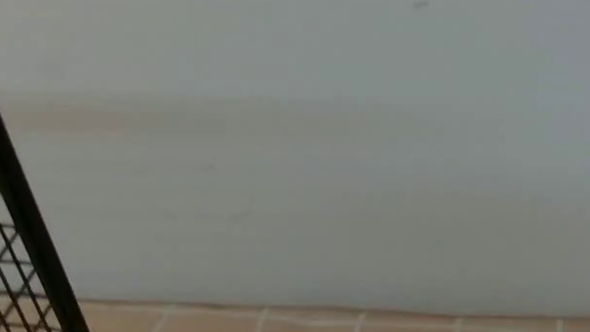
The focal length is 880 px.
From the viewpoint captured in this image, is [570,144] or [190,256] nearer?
[570,144]

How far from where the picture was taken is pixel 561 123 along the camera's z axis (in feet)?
1.145

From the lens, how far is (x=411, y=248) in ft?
1.354

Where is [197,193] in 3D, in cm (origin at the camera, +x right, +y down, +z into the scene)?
(-4.4, 1.3, 41.9)

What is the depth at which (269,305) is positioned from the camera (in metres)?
0.456

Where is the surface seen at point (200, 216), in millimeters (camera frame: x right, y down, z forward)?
(-44, 24, 429)

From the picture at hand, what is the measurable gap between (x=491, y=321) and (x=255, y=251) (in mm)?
119

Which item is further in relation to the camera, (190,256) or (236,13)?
(190,256)

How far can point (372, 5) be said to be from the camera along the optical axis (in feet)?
1.105

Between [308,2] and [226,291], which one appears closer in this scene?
[308,2]

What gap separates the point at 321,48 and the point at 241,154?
0.070m

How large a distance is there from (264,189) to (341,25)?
0.315 ft

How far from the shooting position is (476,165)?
14.68 inches

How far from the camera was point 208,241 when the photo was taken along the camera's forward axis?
0.439 metres

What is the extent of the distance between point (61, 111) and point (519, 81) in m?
0.199

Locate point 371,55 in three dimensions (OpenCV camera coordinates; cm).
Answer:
(3.0, -4.4, 35.1)

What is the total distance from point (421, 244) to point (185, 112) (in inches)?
4.79

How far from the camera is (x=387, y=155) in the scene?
14.99 inches

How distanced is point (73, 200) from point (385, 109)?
16.5 centimetres

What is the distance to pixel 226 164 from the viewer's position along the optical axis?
0.404m

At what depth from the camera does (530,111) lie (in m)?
0.349
